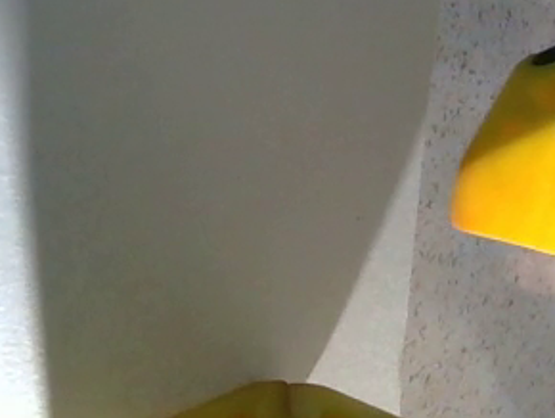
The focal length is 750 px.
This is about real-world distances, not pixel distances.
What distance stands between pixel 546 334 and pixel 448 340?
107 millimetres

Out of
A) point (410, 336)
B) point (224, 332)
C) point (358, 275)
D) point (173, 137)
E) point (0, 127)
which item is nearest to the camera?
point (0, 127)

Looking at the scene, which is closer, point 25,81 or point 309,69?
point 25,81

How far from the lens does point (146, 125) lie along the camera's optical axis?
13.7cm

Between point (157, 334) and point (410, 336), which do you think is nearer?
point (157, 334)

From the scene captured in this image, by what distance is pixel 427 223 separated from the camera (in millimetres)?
236

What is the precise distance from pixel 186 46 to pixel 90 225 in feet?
0.125

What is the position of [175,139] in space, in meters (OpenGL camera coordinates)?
(-0.020, 0.014, -0.143)

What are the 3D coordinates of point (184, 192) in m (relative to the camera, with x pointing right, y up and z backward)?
(-0.018, 0.003, -0.149)

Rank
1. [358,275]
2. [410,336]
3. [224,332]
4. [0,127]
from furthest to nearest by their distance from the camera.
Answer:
[410,336] → [358,275] → [224,332] → [0,127]

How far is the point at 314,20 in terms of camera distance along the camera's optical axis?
0.171 metres

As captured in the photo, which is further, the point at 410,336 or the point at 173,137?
the point at 410,336

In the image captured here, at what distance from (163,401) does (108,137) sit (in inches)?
2.29

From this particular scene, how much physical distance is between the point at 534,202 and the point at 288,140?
5.6 cm

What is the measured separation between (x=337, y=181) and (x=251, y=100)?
0.139ft

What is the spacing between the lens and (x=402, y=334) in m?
0.238

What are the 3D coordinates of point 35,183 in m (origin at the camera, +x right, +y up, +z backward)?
(-0.039, 0.004, -0.121)

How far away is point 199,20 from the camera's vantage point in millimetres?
142

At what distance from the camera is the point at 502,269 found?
0.956 ft

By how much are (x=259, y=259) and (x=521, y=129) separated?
0.214ft

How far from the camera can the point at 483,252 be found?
0.275 meters

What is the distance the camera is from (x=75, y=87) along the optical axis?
123 mm

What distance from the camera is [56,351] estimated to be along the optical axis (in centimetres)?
13.2
